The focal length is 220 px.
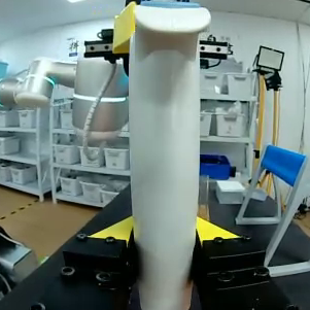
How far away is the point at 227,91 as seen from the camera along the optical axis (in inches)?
82.88

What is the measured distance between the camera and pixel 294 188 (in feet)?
1.161

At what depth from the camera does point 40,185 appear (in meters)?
2.601

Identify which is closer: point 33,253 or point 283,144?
point 33,253

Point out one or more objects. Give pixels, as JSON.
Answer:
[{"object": "pipette", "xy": [162, 105]}]

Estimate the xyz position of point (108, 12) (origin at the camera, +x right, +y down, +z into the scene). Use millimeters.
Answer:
(-693, -2009, 2578)

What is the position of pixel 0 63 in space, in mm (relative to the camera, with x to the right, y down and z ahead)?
(-2616, -1458, 2715)

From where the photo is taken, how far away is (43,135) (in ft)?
9.617

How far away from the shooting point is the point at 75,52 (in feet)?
9.264

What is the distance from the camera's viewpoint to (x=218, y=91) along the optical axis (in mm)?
2073

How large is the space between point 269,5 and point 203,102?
5.155 feet

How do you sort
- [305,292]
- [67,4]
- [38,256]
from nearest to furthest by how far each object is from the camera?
[305,292]
[38,256]
[67,4]

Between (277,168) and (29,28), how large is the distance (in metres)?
3.990

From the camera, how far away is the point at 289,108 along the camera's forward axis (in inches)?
93.46

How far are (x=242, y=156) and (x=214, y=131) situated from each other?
724 mm

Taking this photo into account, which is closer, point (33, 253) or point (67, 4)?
point (33, 253)

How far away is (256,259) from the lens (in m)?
0.072

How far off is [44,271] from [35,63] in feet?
2.282
